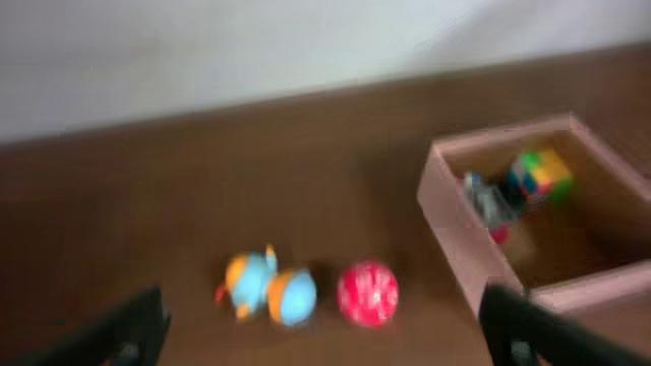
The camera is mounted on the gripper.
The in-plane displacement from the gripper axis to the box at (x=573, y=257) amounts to 30.0 cm to the right and 18.4 cm down.
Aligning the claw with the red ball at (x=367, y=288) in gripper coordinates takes 4.1 cm to the right and 16.6 cm down.
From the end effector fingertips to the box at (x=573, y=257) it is 43.1 cm.
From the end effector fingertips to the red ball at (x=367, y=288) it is 24.8 cm.
